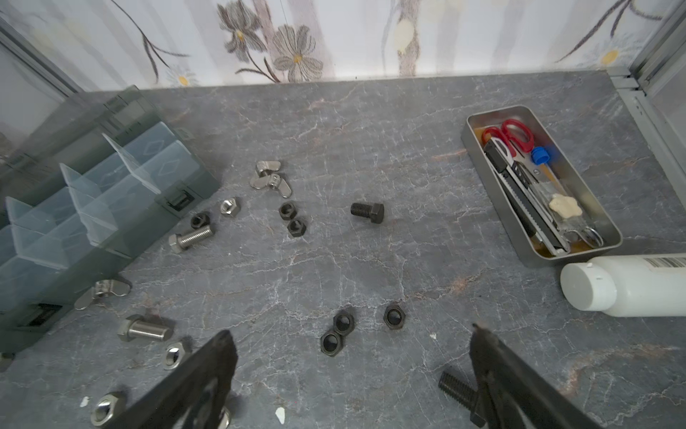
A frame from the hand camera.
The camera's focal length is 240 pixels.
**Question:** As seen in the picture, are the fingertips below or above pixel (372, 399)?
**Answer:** above

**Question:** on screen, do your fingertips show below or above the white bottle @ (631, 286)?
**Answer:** below

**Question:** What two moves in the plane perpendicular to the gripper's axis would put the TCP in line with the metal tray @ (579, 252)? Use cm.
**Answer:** right 22.4 cm; down 5.7 cm

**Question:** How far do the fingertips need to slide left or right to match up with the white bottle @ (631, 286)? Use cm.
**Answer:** right 23.8 cm

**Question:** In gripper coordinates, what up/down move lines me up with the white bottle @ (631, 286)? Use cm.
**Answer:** down 6.2 cm

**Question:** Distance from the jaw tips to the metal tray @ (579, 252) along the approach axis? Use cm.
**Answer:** 12.8 cm

